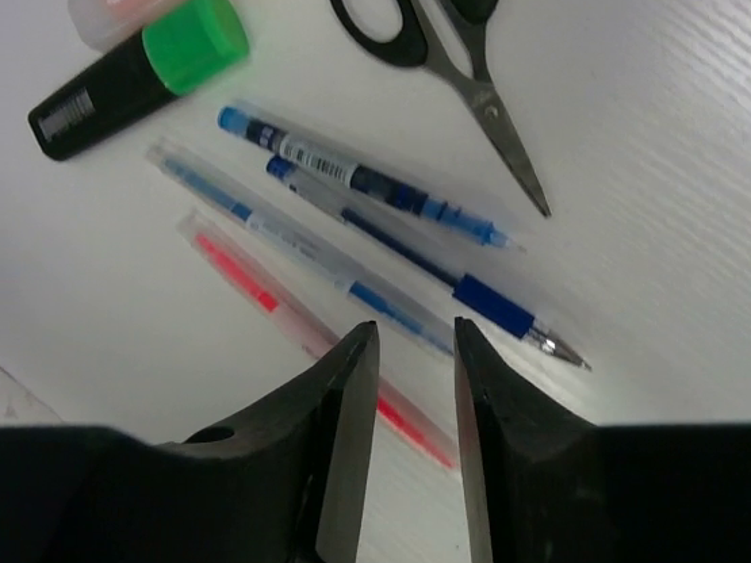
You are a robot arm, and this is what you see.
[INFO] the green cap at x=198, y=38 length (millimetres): 35
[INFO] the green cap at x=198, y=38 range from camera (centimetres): 18
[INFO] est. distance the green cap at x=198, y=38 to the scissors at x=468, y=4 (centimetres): 9
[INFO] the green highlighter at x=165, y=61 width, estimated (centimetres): 3
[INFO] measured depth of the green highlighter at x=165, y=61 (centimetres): 19
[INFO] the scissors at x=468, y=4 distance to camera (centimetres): 17
